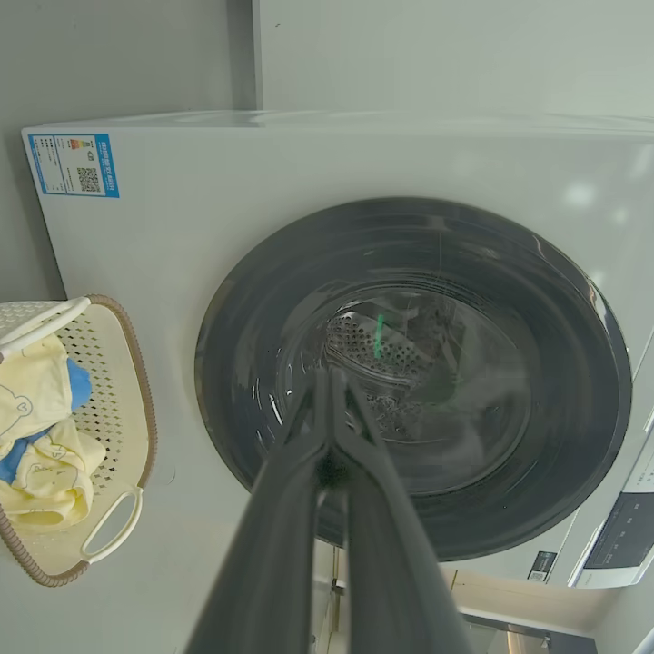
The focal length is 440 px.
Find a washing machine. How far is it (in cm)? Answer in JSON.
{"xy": [541, 269], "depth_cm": 42.2}
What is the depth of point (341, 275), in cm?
48.3
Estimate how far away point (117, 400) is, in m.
0.599
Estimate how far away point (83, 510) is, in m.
0.524
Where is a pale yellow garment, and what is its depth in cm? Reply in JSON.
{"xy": [45, 500], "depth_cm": 49.6}
